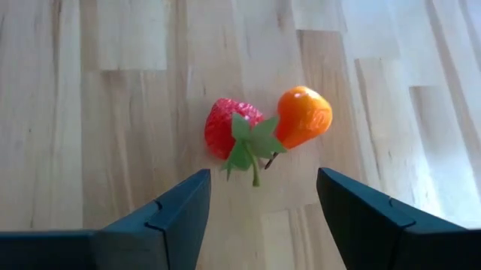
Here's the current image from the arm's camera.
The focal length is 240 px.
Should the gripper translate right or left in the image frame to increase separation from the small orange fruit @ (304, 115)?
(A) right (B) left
(B)
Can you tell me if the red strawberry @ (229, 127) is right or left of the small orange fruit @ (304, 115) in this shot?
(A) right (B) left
(B)
